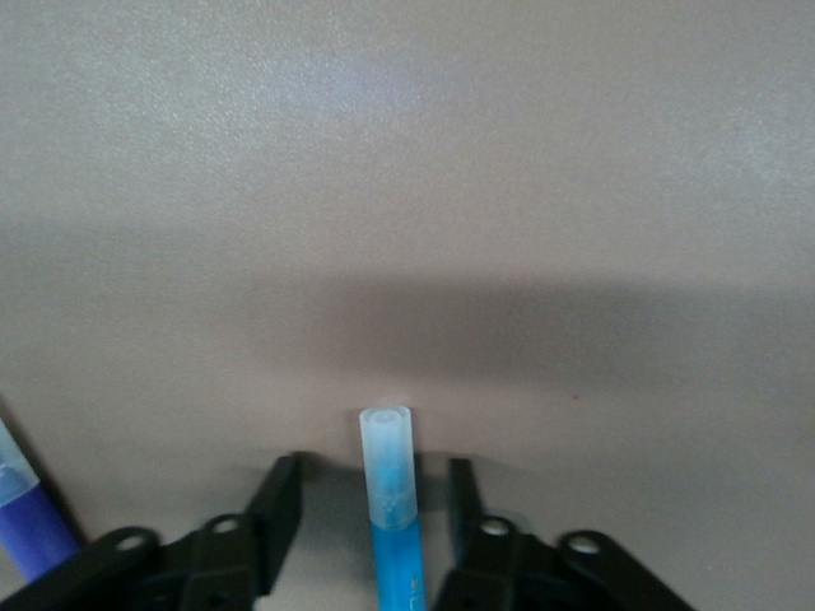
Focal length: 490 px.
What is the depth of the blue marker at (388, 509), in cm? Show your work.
True size ≈ 1.5 cm
Edges: (370, 511), (417, 507)
Size in the image = √((417 - 370)² + (511 - 507)²) = 47 px
Depth = focal length · true size / size in the image = 490 · 1.5 / 47 = 15.6 cm
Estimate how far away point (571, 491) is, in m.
0.162
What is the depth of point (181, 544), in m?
0.120
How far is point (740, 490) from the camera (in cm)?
16.2
